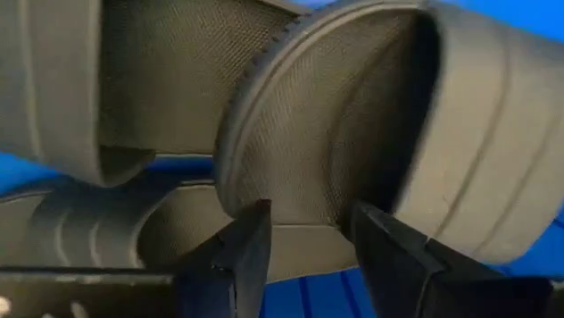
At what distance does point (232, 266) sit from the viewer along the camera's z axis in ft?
0.191

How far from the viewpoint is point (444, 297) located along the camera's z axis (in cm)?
5.1

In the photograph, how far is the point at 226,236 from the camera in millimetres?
73

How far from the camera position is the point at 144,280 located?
0.113ft

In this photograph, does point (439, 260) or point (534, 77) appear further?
point (534, 77)

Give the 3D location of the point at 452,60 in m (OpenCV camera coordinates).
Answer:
(0.055, -0.032, 0.091)

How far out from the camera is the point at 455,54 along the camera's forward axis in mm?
92

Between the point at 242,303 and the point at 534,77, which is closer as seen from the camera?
the point at 242,303

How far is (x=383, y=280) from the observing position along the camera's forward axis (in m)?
0.077

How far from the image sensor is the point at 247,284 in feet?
0.218

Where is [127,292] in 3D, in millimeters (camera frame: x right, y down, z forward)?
(-19, 16, 35)

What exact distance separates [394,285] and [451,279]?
2.1 cm

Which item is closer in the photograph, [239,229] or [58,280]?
[58,280]

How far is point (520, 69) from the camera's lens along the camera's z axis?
9.6cm

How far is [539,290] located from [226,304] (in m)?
0.046

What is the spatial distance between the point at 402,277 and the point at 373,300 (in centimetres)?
2.3
